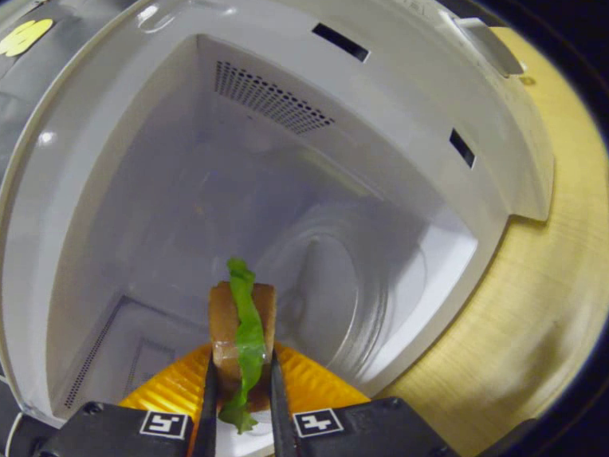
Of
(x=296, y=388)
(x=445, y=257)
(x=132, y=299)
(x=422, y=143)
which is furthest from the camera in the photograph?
(x=132, y=299)

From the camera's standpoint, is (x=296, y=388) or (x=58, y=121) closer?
(x=58, y=121)

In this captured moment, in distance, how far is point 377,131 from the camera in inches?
4.16

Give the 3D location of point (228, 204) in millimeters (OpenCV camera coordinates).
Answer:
(-93, -34, 306)

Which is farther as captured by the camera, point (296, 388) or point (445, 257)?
point (445, 257)

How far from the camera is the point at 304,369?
10.1 centimetres

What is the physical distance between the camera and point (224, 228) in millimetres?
312

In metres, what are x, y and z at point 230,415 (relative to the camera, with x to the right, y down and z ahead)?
(-0.027, 0.101, 0.088)

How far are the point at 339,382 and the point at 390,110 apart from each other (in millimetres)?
134

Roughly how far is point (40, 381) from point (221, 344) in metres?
0.12

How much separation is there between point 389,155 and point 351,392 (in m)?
0.12

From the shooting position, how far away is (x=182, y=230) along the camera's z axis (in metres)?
0.29

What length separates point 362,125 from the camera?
10.8 cm

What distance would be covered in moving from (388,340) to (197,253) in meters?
0.26

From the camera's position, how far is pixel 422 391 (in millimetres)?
132

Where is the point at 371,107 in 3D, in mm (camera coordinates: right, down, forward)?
(33, -59, 99)

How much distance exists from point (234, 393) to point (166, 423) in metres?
0.06

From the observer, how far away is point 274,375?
0.09 m

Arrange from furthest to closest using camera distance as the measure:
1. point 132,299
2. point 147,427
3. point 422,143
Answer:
point 132,299 > point 422,143 > point 147,427

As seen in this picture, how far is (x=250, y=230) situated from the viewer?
0.32 meters

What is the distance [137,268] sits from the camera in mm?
267

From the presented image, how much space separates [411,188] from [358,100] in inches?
2.76

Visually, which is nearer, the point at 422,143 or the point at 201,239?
the point at 422,143
